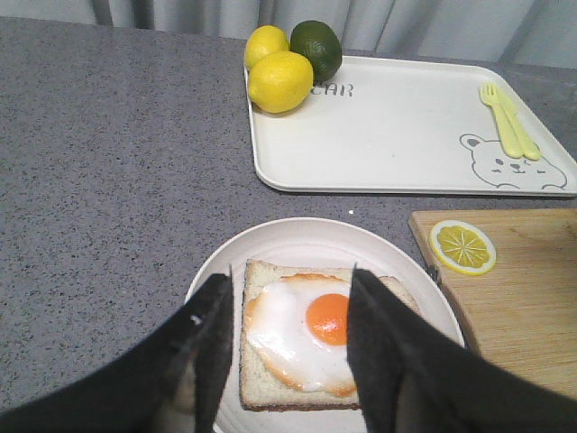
Looking at this photo, is pixel column 177, row 222 farther from the camera than pixel column 235, row 36?
Nope.
Find the distance between pixel column 297, row 254 and the camera.
It's roughly 37.1 centimetres from the lens.
If you measured straight from pixel column 297, row 254 to pixel column 430, row 253 with a ruler, what would you get?
roughly 11.6 centimetres
In this picture, how far from the camera is pixel column 403, row 371?
I'd say 7.9 centimetres.
Would pixel column 82, row 324 be more than 14 centimetres from the camera in this shot?
Yep.
Estimate the distance from the camera to pixel column 430, row 253.
About 38.5 centimetres.
